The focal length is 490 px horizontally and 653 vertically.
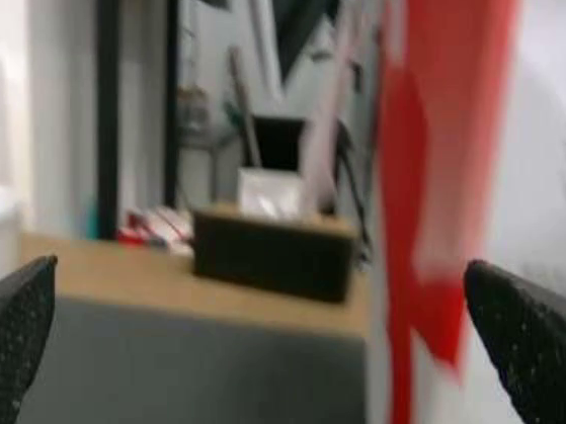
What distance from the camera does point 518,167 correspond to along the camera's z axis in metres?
0.17

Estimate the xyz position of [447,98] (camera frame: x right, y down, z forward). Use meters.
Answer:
(0.061, -0.032, 0.199)

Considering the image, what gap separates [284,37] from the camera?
131.2 centimetres

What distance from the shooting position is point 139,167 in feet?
3.92

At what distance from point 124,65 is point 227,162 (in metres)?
1.13

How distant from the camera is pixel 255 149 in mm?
2721

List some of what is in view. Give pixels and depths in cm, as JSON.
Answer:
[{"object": "takeout bag", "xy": [540, 188], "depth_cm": 17.1}]

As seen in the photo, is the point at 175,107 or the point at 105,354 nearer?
the point at 105,354

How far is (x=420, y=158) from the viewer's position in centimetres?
22.6

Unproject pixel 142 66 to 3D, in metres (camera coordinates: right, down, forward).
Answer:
(-0.357, -0.275, 1.216)

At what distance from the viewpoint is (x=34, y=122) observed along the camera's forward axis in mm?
821

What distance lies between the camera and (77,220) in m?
1.00

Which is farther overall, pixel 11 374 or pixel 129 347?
pixel 129 347

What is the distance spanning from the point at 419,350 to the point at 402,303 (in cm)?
3.1

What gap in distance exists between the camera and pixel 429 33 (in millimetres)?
218

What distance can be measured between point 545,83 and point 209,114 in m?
1.85

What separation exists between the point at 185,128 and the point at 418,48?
1760 millimetres

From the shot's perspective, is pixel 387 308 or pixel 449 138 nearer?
pixel 449 138
